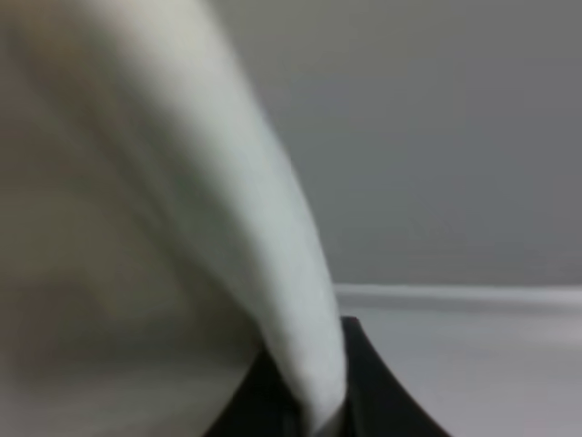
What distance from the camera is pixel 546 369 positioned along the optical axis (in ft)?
0.326

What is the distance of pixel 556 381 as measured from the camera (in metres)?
0.096

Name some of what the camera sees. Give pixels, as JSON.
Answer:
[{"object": "plain grey backdrop", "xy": [436, 137]}, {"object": "white short sleeve", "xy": [227, 200]}, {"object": "pale table", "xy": [491, 364]}]

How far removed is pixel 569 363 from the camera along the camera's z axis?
9.5 centimetres

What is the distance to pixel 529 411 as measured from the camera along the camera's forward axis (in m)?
0.109
